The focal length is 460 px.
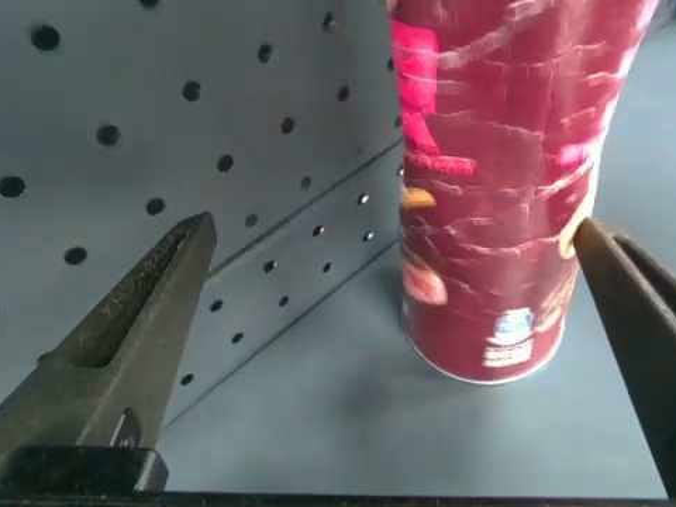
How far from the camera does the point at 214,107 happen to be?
0.131 metres

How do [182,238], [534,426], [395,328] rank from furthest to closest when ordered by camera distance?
1. [395,328]
2. [534,426]
3. [182,238]

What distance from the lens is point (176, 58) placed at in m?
0.117

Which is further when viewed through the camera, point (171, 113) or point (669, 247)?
point (669, 247)

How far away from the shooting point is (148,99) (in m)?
0.118

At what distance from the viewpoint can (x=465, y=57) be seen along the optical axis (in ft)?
0.344

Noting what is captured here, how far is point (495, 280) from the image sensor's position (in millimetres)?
144

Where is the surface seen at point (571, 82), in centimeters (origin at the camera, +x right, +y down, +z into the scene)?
(5.4, -3.9, 10.4)

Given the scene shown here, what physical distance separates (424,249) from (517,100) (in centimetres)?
5.7

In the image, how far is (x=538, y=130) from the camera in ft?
0.365

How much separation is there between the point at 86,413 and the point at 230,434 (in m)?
0.117

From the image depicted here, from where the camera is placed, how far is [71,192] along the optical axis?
0.118m

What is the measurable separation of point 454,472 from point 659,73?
30.2 centimetres

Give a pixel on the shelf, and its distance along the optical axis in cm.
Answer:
(316,402), 18.4 cm

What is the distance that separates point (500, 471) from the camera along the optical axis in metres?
0.157

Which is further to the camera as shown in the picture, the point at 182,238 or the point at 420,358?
the point at 420,358

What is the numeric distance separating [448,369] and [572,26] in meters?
0.127

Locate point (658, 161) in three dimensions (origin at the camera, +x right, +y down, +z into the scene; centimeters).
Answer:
(17.8, -5.1, 24.8)
